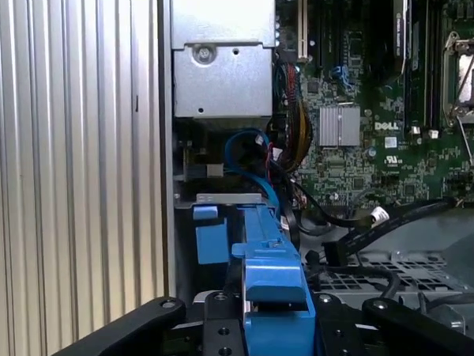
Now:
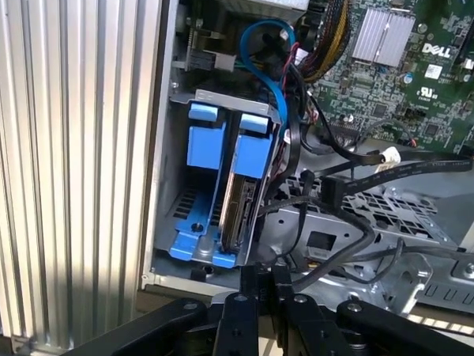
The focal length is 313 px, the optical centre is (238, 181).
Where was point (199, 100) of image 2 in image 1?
[200, 202]
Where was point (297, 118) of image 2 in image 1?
[288, 203]
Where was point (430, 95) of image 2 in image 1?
[395, 161]
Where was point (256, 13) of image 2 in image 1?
[232, 127]
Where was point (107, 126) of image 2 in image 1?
[114, 254]
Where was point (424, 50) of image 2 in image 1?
[376, 128]
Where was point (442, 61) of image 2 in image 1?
[394, 132]
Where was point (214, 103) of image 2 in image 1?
[213, 202]
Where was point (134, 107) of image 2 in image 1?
[138, 231]
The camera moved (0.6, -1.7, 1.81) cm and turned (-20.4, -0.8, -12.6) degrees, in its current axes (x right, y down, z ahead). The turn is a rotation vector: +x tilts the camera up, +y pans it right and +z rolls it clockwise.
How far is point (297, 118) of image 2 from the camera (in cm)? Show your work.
In image 1: (288, 203)
Lens distortion: small
Without the rotation = (288, 203) rotated by (20.4, 0.8, 12.6) degrees = (301, 101)
Shift in y = 101 - 118 = -17 px
Pixels from centre = 101 - 181 = -80 px
Depth = (focal length * move down - pixels from centre * move ahead) / shift = (313 * (-1.7) - (-80) * 1.81) / (-17) = (-532.1 - (-144.8)) / (-17) = -387.3 / (-17) = 22.8 cm
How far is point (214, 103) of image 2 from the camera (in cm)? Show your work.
In image 1: (213, 202)
Lens distortion: small
Without the rotation = (213, 202) rotated by (20.4, 0.8, 12.6) degrees = (225, 83)
Shift in y = 83 - 103 = -20 px
Pixels from centre = 83 - 181 = -98 px
Depth = (focal length * move down - pixels from centre * move ahead) / shift = (313 * (-1.7) - (-98) * 1.81) / (-20) = (-532.1 - (-177.38)) / (-20) = -354.72 / (-20) = 17.7 cm
